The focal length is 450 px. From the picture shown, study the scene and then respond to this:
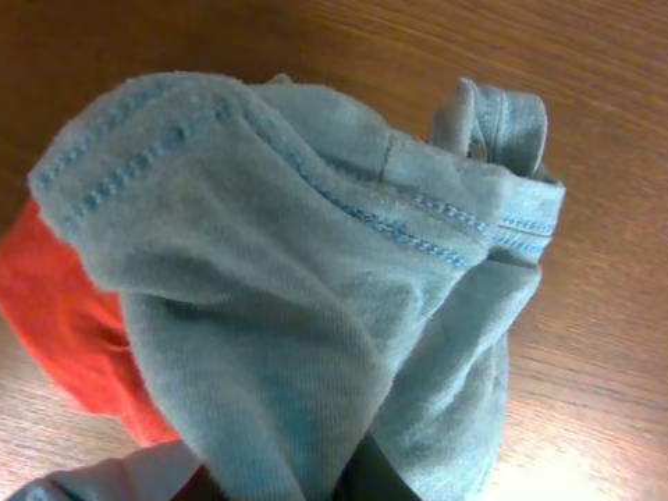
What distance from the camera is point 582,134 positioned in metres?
0.270

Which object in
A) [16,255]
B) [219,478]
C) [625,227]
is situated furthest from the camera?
[625,227]

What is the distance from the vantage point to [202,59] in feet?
0.836

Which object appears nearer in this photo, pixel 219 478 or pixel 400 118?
pixel 219 478

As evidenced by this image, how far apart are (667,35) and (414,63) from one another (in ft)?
0.462

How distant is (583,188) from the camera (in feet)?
0.901

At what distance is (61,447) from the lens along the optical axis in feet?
0.941

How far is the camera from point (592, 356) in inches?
11.42

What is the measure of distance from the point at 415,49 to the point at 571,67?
8.9 cm

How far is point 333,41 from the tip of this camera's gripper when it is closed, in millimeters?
223

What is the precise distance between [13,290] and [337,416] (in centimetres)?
22.6

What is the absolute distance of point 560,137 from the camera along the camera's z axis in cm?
27.0

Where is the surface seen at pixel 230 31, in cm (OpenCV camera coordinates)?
(-5.9, -12.5, 25.3)

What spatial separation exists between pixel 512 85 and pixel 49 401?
348 mm

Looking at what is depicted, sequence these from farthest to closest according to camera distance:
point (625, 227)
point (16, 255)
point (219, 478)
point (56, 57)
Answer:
point (625, 227)
point (56, 57)
point (16, 255)
point (219, 478)

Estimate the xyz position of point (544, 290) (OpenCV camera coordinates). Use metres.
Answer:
(0.127, 0.024, 0.283)

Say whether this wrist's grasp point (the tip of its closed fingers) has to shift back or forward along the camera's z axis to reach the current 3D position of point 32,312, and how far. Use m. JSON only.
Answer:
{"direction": "forward", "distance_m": 0.131}

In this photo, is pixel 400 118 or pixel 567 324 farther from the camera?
pixel 567 324

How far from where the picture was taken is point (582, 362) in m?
0.290

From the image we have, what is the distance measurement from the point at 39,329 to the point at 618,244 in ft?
1.089

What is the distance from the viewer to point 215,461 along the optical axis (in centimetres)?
6.3

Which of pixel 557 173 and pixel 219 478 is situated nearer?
pixel 219 478

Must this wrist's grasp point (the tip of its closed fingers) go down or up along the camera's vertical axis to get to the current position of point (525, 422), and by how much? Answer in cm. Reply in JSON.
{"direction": "down", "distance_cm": 7.5}

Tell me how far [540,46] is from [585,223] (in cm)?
10.5

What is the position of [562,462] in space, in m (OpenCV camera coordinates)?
(0.147, 0.137, 0.300)

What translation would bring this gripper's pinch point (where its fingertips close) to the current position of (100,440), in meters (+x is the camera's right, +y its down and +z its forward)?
(-0.147, 0.092, 0.192)

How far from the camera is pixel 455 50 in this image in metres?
0.260
